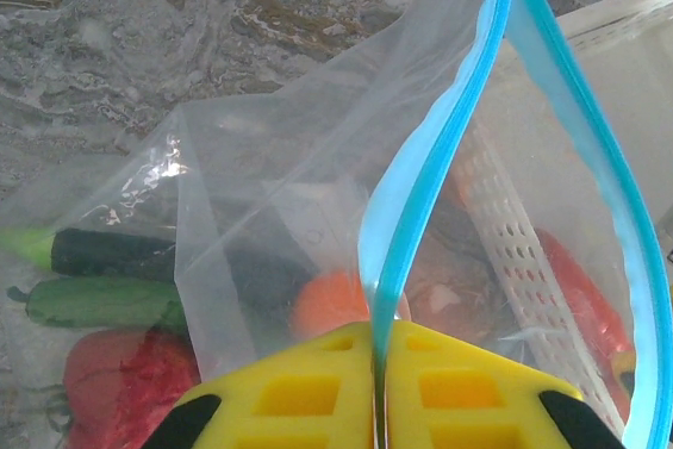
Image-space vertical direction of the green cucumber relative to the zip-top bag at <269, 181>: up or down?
Down.
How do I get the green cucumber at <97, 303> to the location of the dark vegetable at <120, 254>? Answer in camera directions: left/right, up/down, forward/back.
Right: 0.3 cm, up: 2.3 cm, forward: 2.0 cm.
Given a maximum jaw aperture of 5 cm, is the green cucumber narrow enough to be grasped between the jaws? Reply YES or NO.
YES.
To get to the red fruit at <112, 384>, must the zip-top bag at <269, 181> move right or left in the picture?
Left.
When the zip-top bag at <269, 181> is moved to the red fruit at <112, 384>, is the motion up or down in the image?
Down.
